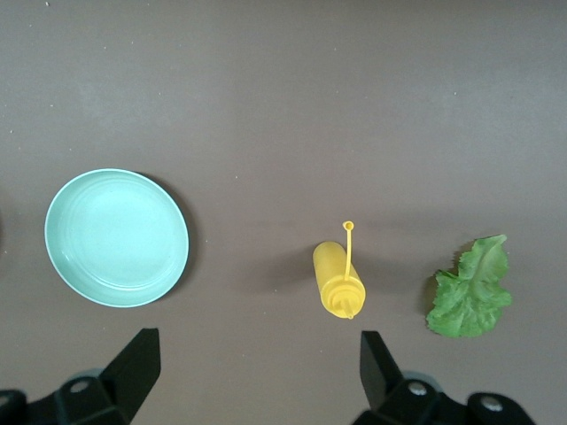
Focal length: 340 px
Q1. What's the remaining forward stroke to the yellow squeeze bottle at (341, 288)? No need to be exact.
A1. 19 centimeters

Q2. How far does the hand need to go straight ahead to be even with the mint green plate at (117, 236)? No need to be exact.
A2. 33 centimeters

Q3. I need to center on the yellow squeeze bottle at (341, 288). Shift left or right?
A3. Right

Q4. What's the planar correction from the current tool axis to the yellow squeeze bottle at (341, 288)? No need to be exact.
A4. 7 centimeters right and 4 centimeters down

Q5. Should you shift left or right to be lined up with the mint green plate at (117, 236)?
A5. Left

